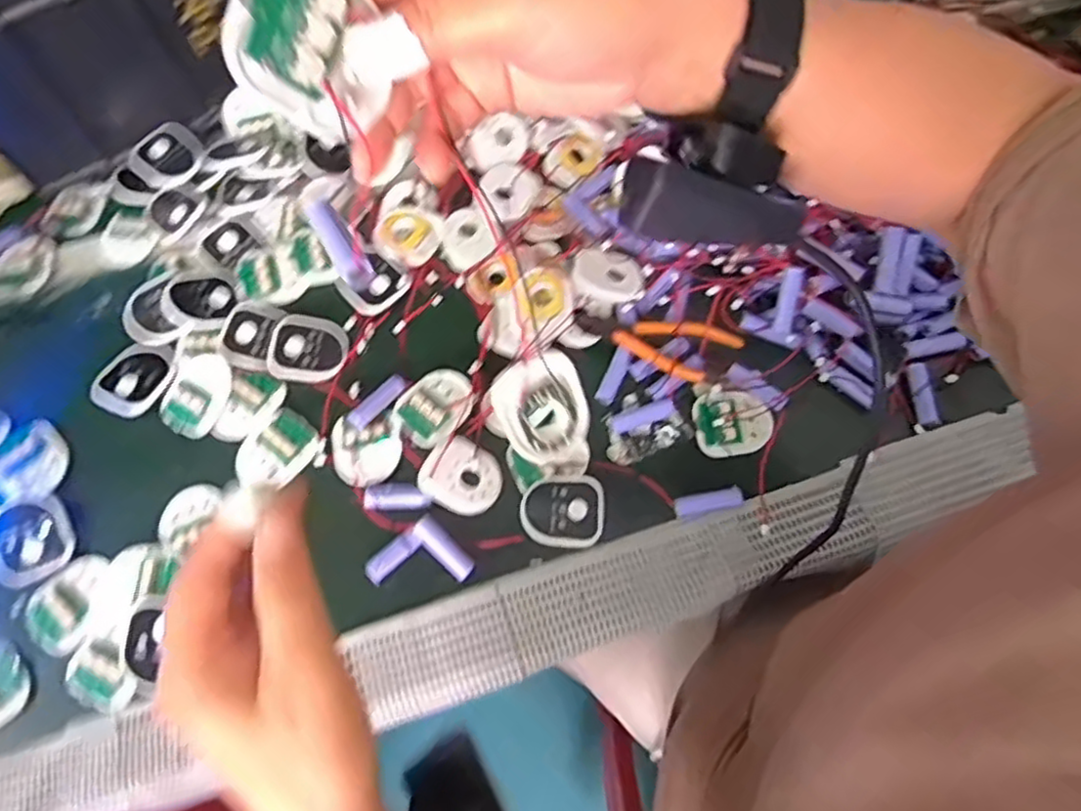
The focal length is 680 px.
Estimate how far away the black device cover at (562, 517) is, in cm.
48.8
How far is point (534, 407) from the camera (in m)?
0.364
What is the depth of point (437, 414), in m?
0.521
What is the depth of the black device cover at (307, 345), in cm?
54.4
